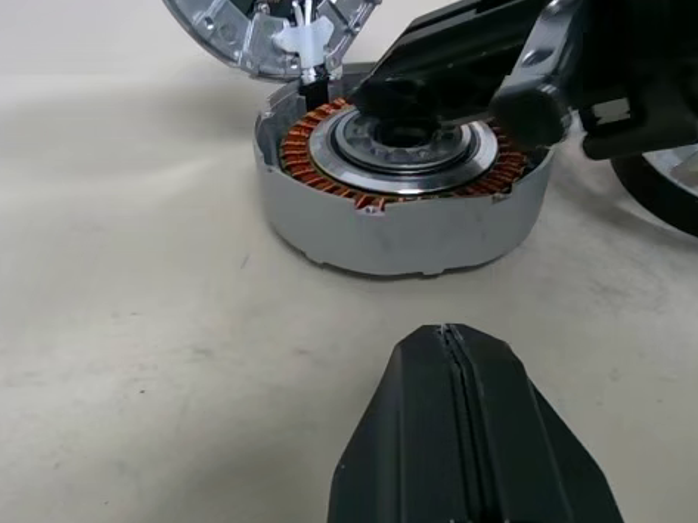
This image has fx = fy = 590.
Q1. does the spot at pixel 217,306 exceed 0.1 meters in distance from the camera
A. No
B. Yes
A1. B. Yes

